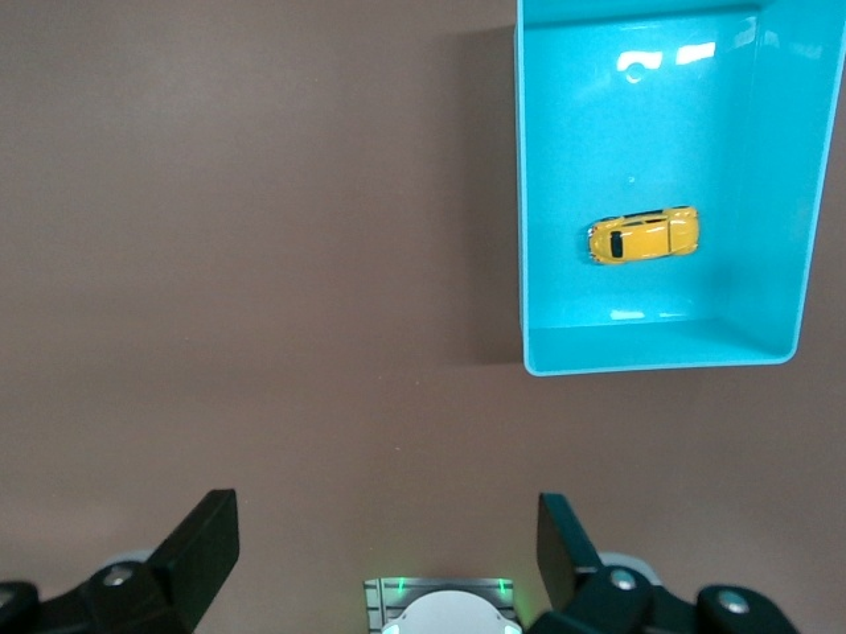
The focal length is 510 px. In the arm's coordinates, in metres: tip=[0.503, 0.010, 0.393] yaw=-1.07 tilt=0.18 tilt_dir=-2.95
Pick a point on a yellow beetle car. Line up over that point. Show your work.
Yellow beetle car: pixel (665, 231)
Going straight down, the gripper lands at: (431, 271)
Error right in the image ~ 0.225 m
Error up in the image ~ 0.044 m
Image right, in the arm's axes = (cos(yaw), sin(yaw)) = (cos(-1.07), sin(-1.07)) = (0.480, -0.877)
Image up, in the arm's axes = (-sin(yaw), cos(yaw)) = (0.877, 0.480)
Move = error right * image right + error up * image up = 0.225 * (0.480, -0.877) + 0.044 * (0.877, 0.480) = (0.147, -0.176) m
Goal = tip + move = (0.503, 0.010) + (0.147, -0.176) = (0.650, -0.166) m
Length of the move = sqrt(0.147**2 + (-0.176)**2) = 0.229 m
Lined up before moving (within 0.02 m)? 0.229 >= 0.02, so no
